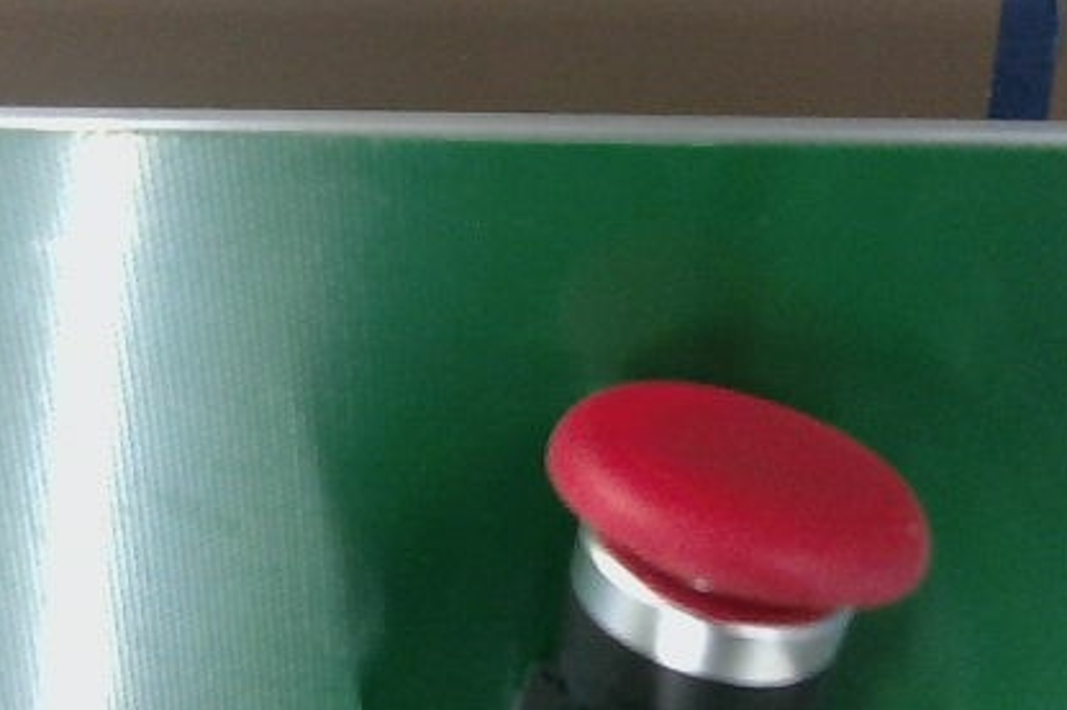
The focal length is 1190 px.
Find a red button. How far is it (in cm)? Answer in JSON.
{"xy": [729, 495], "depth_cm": 12.1}
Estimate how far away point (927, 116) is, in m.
0.197
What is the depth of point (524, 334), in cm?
13.6
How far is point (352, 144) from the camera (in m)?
0.130
